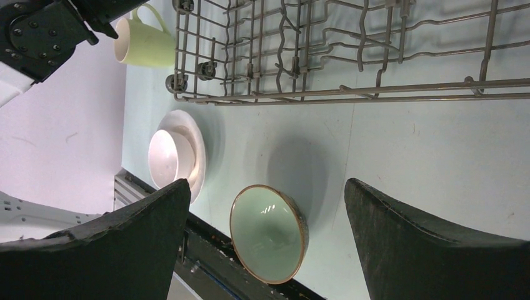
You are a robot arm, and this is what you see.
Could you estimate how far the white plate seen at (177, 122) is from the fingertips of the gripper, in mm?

Estimated at 405 mm.

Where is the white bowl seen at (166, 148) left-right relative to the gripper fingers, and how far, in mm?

Just about 194 mm left.

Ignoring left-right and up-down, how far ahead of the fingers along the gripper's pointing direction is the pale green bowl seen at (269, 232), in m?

Approx. 0.070 m.

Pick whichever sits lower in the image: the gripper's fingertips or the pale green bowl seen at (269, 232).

The pale green bowl seen at (269, 232) is lower in the image.

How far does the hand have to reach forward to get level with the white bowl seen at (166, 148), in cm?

Roughly 25.2 cm.

